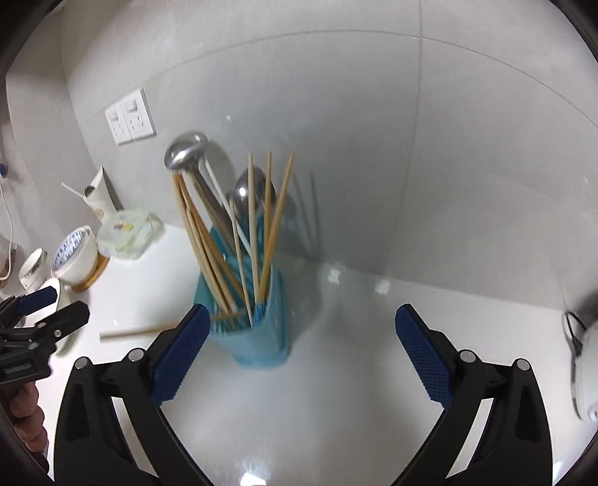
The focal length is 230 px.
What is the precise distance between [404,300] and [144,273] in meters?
0.51

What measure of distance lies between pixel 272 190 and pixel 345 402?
0.28 meters

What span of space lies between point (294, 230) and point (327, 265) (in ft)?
0.28

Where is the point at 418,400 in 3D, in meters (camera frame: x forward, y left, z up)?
(0.220, -0.147, -0.203)

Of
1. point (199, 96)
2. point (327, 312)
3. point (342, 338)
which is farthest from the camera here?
point (327, 312)

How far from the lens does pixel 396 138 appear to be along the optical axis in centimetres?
20.2

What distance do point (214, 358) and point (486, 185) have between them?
0.41m

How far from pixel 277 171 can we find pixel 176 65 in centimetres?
21.4

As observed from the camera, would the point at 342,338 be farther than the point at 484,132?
Yes

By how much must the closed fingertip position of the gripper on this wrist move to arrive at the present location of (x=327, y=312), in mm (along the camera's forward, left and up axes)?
(198, -32, -66)

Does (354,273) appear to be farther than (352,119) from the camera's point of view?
Yes

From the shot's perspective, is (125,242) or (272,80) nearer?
(272,80)

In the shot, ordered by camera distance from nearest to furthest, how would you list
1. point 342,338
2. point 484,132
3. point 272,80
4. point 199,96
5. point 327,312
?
point 484,132, point 272,80, point 199,96, point 342,338, point 327,312

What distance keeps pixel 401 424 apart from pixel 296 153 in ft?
1.18

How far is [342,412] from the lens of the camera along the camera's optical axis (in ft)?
0.74

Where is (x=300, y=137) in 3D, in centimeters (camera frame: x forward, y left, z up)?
(23.9, 0.5, 11.8)

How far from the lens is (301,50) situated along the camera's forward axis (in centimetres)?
16.4

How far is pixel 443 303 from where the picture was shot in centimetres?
31.1

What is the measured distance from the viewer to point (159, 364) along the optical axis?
0.06m

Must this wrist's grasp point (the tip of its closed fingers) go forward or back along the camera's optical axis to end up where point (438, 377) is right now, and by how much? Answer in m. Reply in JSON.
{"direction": "back", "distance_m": 0.065}

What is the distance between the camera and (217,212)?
0.884 ft

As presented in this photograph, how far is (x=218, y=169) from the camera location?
0.31 m

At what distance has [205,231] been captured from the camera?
23.3 cm

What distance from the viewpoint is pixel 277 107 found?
22.0 cm

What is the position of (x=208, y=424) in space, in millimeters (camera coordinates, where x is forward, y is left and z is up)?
(215, 127, -240)

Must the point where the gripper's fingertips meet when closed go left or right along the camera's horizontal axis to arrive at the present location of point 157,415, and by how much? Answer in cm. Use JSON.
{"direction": "left", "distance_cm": 4.1}

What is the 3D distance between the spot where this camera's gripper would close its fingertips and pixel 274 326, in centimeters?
11.4
